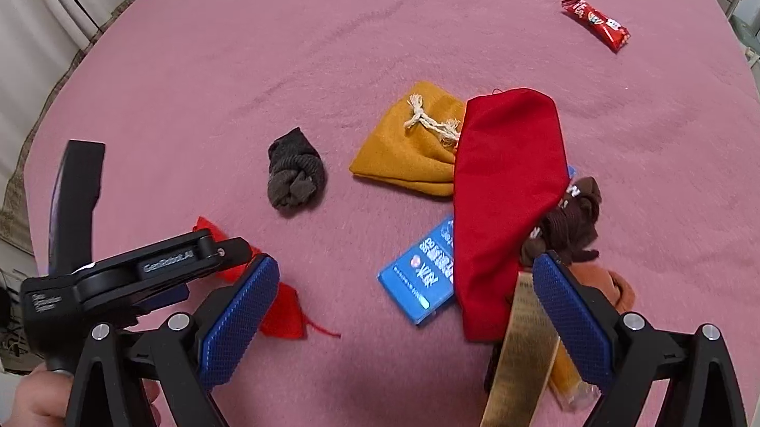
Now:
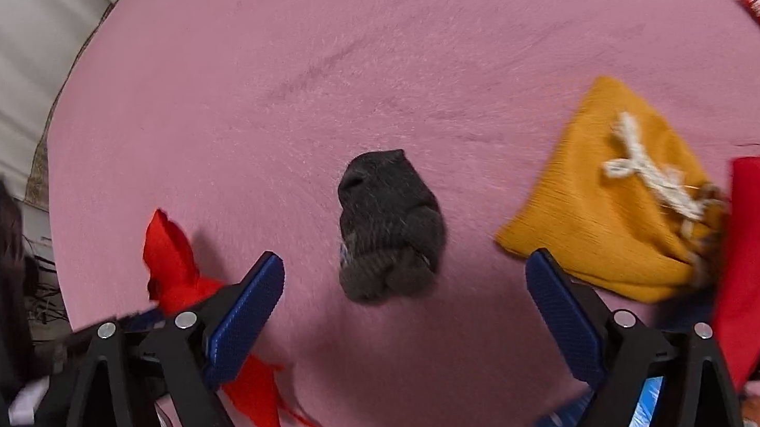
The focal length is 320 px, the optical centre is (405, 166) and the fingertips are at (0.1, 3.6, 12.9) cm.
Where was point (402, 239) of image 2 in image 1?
[296, 164]
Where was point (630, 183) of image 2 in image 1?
[418, 129]
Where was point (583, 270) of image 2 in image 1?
[392, 176]
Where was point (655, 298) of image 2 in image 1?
[445, 192]
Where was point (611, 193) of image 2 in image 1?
[410, 137]
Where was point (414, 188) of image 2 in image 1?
[304, 143]
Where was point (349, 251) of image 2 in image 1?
[271, 175]
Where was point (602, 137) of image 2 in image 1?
[407, 110]
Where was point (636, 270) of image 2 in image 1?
[423, 172]
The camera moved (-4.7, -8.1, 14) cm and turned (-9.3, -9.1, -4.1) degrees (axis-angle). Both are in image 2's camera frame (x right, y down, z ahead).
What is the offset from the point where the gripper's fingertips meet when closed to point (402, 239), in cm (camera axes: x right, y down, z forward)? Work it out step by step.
In image 1: (296, 164)
Lens distortion: small
With the camera's turn undone = (296, 164) rotated by (9.3, 9.1, 4.1) degrees = (351, 107)
Disparity in y = 107 - 239 = -132 px
Pixels from centre = 107 - 166 = -59 px
Depth = (focal length × move down - pixels from centre × move ahead) / disparity = (320 × (-8.1) - (-59) × 14) / (-132) = (-2592 - (-826)) / (-132) = -1766 / (-132) = 13.4 cm
Right of the camera = (x - centre x) × depth / focal length = (402 - 405) × 13.4 / 320 = -0.1 cm
Down from the camera = (y - centre y) × depth / focal length = (239 - 166) × 13.4 / 320 = 3.1 cm
From the fingertips = (right, down, depth) - fingertips = (-0.1, 3.1, 13.4) - (0.1, 3.6, 12.9) = (-0.2, -0.5, 0.5) cm
Would the fingertips close on that exact spot? maybe
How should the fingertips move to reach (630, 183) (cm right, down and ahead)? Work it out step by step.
In image 1: (418, 129)
Lens distortion: too large to triangulate
Depth ≈ 12.3 cm
Right of the camera ≈ 10.6 cm
Down from the camera ≈ 0.8 cm
From the fingertips = (right, down, depth) - fingertips = (10.6, 0.8, 12.3) - (0.1, 3.6, 12.9) = (10.5, -2.8, -0.6) cm
Would the fingertips close on that exact spot? no
